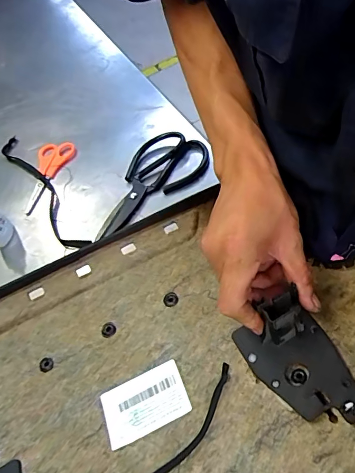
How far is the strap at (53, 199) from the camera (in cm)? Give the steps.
Edge pixels: (7, 141), (80, 249)
Real span ≈ 18.1 cm
Span in the image = √((80 - 7)² + (249 - 141)²) = 130 px
Focal length ≈ 400 px
Depth = focal length · real span / span in the image = 400 · 18.1 / 130 = 55.7 cm
